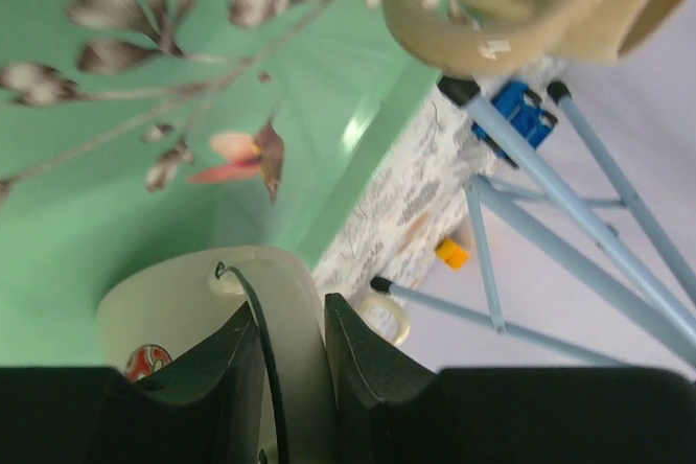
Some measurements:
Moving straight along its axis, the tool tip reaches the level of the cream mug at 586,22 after 4.6 cm.
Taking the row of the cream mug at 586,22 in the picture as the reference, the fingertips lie below it.
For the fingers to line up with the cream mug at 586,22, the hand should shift 8.2 cm right.
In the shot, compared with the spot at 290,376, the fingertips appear higher.
